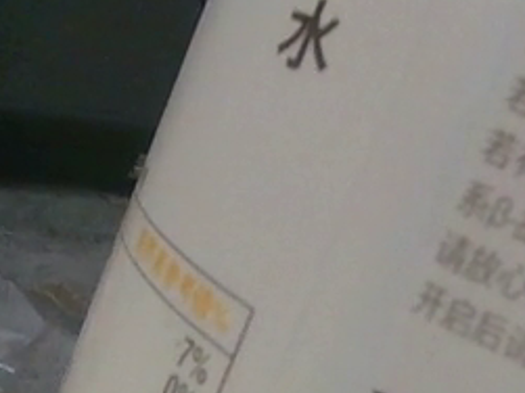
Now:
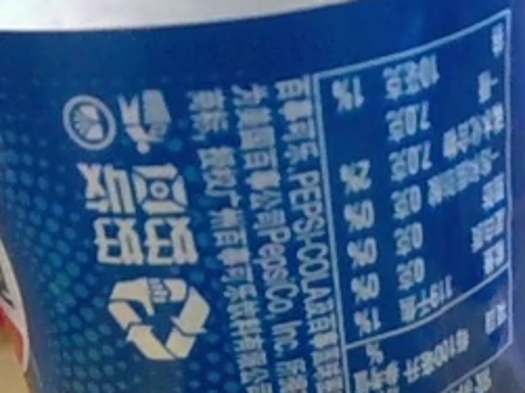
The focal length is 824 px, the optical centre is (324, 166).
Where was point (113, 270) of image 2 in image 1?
moved
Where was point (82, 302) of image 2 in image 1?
moved
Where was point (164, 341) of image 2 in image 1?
moved
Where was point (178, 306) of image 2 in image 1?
moved
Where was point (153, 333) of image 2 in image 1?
moved
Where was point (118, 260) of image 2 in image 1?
moved
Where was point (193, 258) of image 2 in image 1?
moved
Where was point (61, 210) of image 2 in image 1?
moved
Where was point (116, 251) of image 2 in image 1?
moved
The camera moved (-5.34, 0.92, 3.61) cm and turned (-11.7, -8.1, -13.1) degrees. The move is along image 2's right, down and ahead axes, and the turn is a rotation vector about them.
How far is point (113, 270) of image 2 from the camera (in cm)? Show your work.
In image 1: it moved, so can't triangulate
Depth: about 5.8 cm
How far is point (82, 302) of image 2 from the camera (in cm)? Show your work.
In image 1: it moved, so can't triangulate
Depth: about 6.0 cm
